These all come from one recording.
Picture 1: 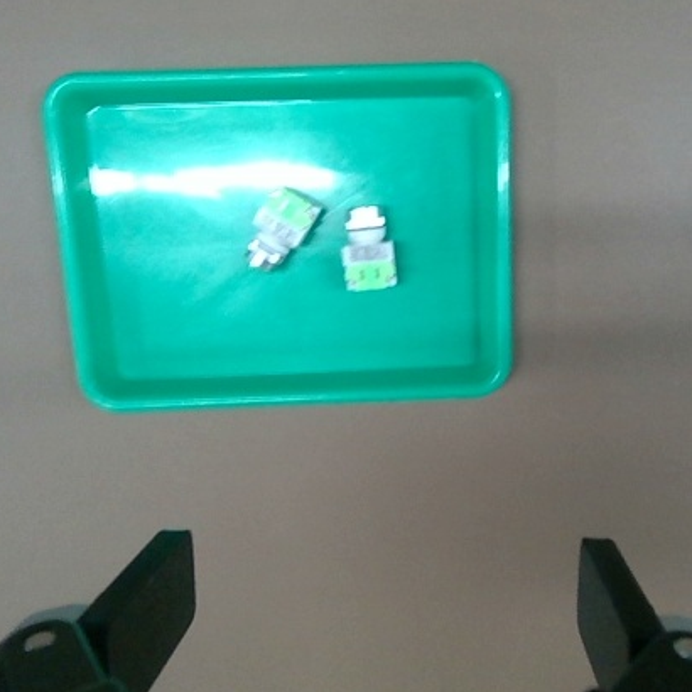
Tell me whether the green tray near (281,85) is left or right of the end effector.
For the green tray near (281,85), it's left.

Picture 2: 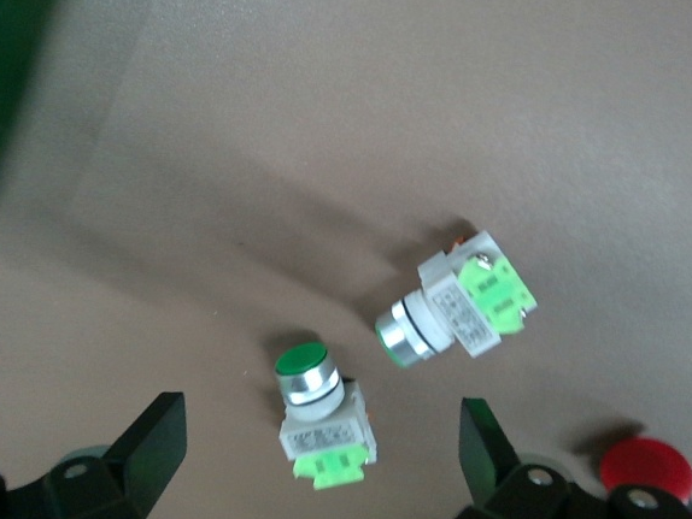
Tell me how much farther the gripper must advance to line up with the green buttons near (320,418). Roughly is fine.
Roughly 44 mm.

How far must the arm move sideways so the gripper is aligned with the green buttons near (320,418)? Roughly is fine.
5 mm to the left.

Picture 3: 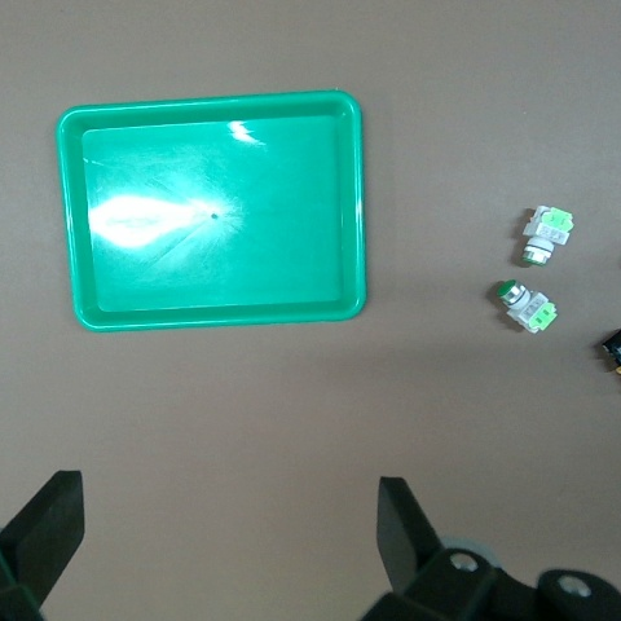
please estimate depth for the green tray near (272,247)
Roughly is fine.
About 589 mm.

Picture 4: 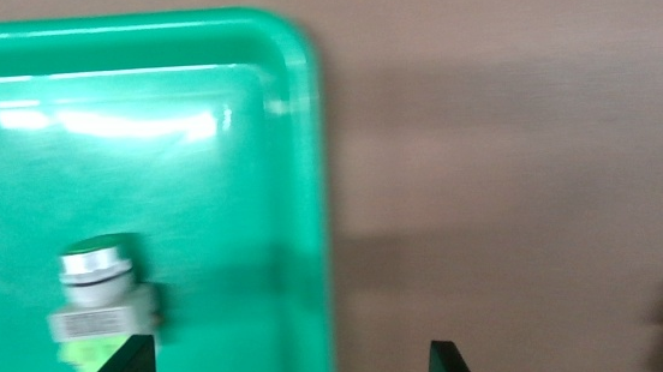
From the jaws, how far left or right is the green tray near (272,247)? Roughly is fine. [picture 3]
For the green tray near (272,247): 21 mm to the right.

